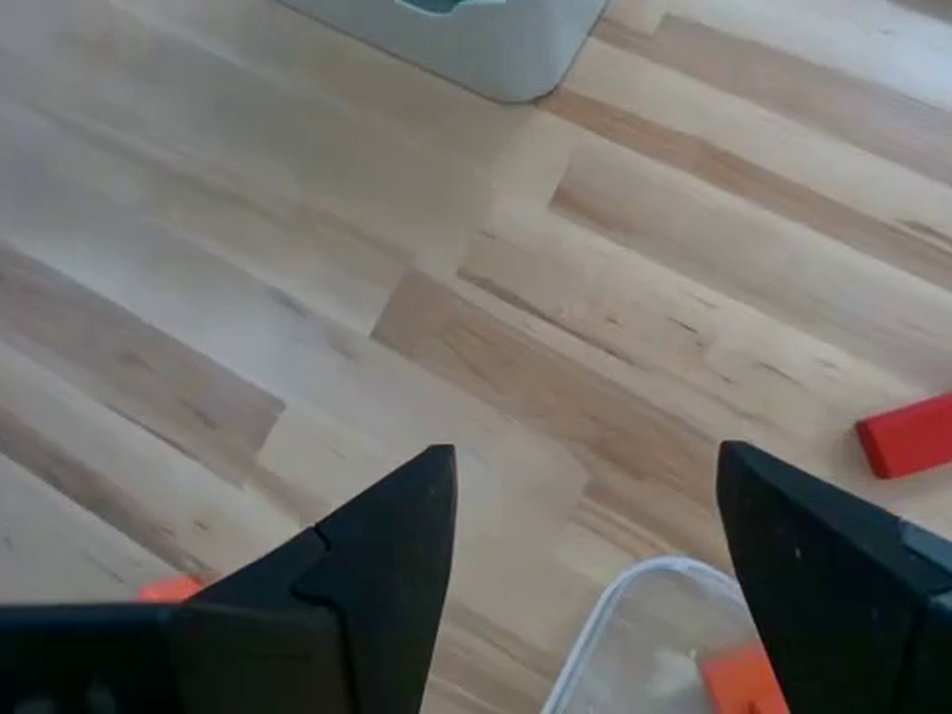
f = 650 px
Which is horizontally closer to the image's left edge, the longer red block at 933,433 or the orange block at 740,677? the orange block
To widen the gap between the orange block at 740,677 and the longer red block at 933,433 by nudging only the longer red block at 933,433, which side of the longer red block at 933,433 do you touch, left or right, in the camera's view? left
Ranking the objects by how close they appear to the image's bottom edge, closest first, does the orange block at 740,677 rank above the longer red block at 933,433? yes
